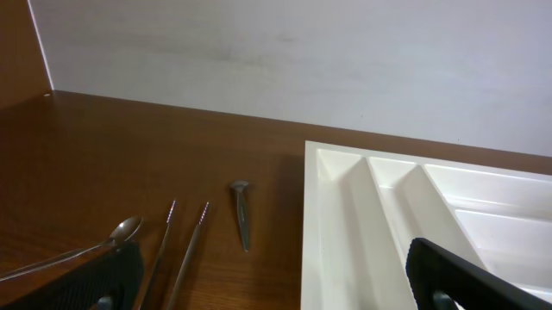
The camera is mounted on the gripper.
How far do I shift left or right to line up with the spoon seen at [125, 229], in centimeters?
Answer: Roughly 16.6 cm left for the spoon seen at [125, 229].
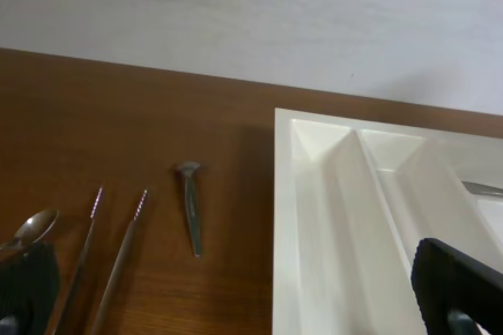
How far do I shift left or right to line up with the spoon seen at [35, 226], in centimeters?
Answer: Roughly 16.6 cm left for the spoon seen at [35, 226].
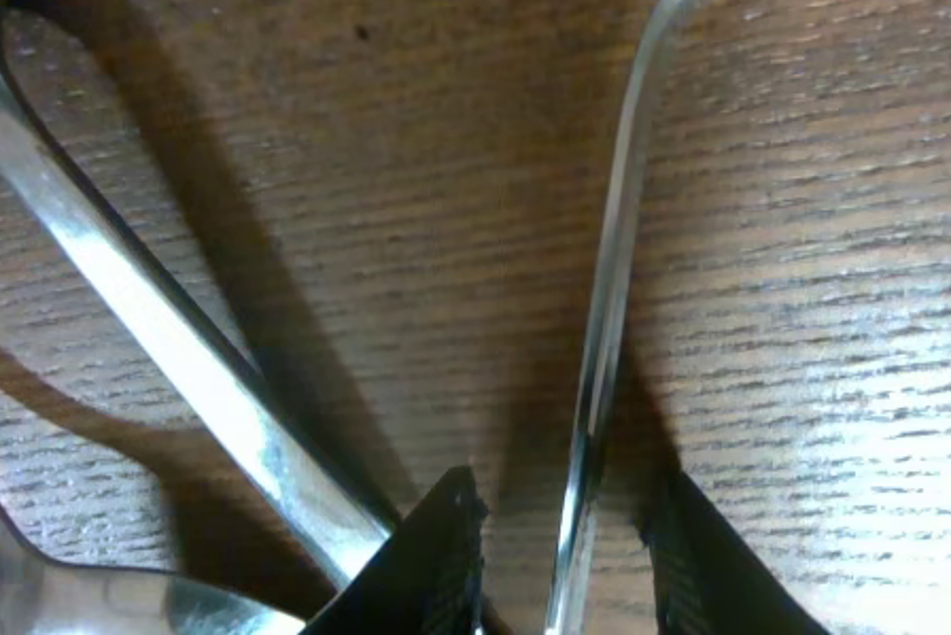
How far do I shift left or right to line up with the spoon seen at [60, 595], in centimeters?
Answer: Roughly 7.8 cm left for the spoon seen at [60, 595].
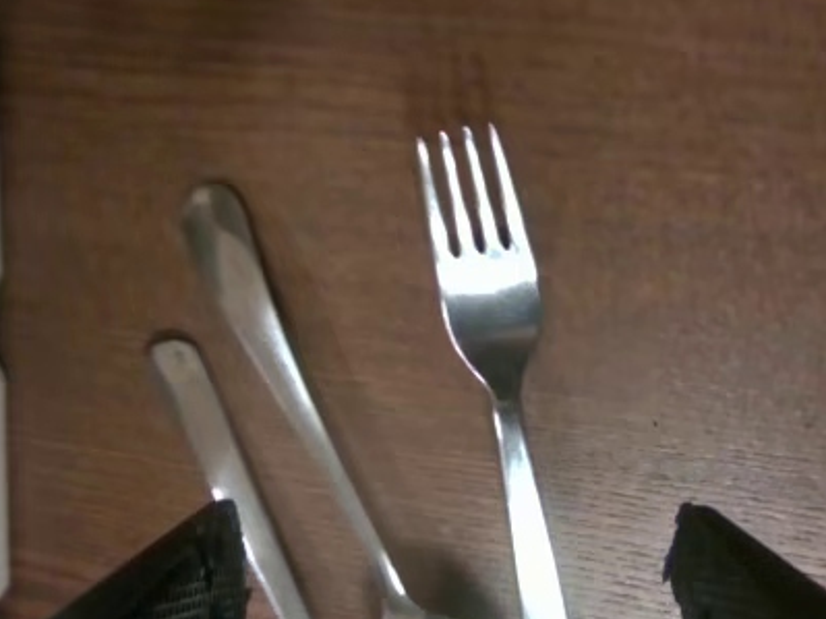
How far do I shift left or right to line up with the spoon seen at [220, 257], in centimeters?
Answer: Roughly 6.7 cm left for the spoon seen at [220, 257].
